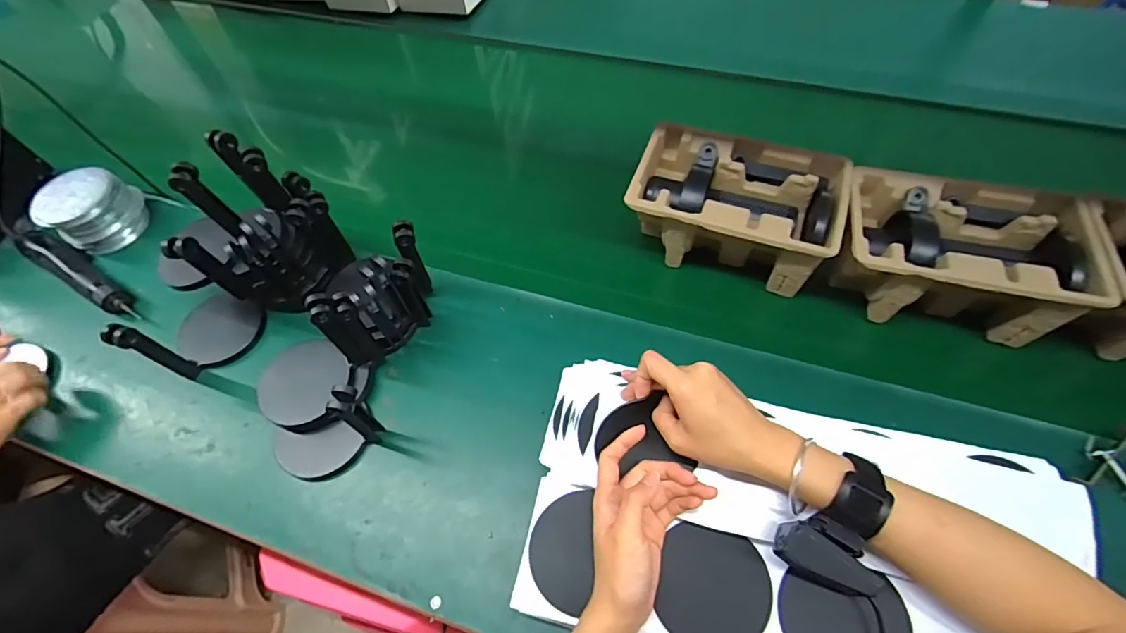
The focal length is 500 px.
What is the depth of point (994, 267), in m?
0.479
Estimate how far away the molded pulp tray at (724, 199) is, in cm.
59.2
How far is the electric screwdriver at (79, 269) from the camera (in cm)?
66.2
